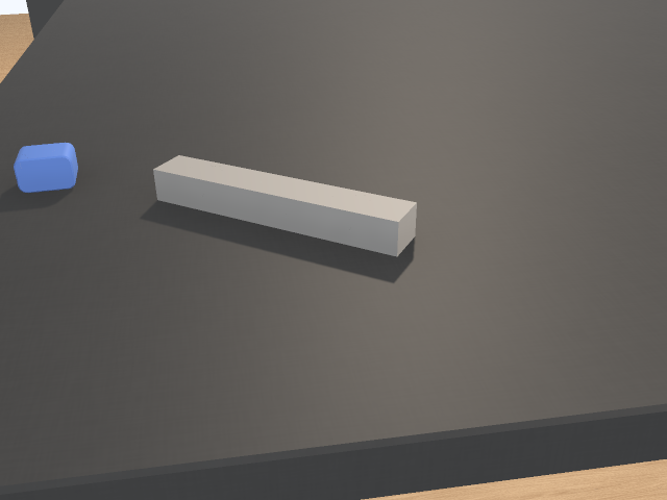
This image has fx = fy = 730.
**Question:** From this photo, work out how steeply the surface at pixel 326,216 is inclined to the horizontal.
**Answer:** 90°

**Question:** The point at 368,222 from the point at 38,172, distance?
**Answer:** 9 inches

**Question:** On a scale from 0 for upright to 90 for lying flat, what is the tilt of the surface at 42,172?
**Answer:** 0°

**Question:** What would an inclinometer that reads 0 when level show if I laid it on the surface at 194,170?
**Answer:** 0°

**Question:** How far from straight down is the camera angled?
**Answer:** 61°

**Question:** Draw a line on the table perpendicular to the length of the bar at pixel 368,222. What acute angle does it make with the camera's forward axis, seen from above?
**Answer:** 27°

